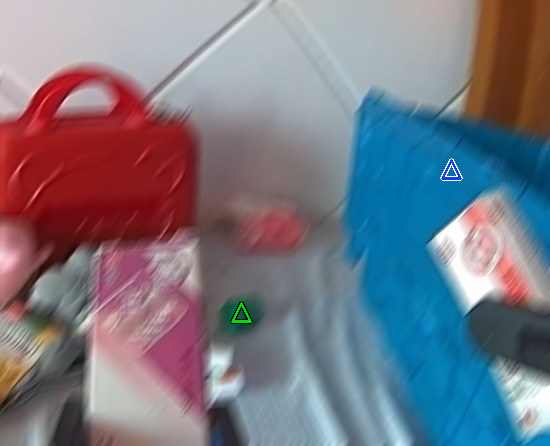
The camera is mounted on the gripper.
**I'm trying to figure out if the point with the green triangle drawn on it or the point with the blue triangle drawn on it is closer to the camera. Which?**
the point with the blue triangle drawn on it

